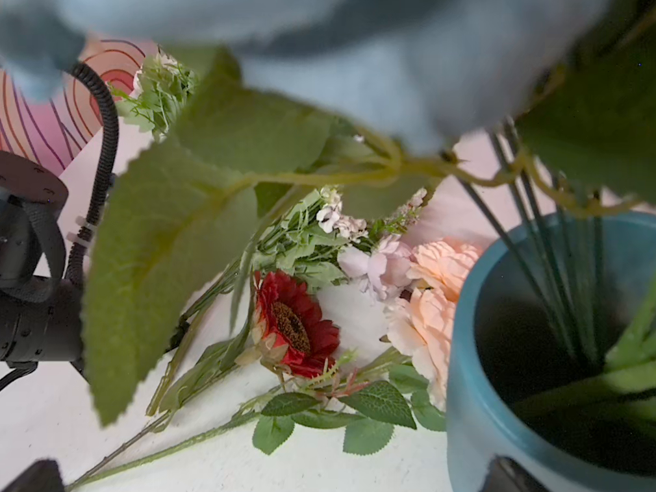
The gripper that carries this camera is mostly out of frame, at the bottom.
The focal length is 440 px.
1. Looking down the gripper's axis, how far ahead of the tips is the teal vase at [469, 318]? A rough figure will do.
4 centimetres
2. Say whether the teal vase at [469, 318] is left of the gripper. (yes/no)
no
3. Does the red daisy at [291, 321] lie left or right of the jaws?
right
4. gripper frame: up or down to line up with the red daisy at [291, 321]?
down
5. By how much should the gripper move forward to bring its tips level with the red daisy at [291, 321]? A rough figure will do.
22 centimetres
